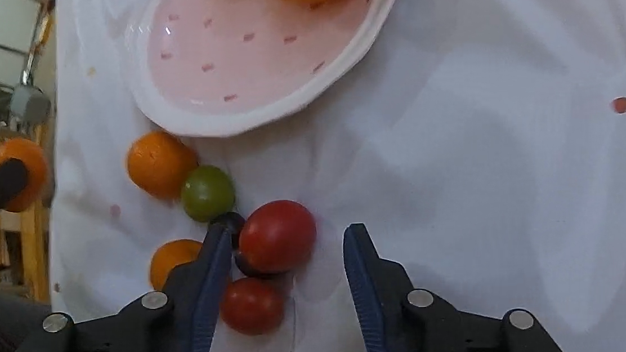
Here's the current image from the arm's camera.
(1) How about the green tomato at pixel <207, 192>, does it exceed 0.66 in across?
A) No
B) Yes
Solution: B
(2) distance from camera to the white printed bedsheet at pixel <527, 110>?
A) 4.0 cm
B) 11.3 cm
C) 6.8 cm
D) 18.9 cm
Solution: B
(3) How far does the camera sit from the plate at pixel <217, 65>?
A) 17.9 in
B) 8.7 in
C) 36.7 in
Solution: B
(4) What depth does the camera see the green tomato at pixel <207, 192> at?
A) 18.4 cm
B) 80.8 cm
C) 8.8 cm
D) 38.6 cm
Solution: A
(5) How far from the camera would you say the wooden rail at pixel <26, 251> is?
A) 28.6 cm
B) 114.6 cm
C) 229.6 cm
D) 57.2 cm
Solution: B
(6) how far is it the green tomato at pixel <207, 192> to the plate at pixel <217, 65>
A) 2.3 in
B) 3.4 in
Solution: B
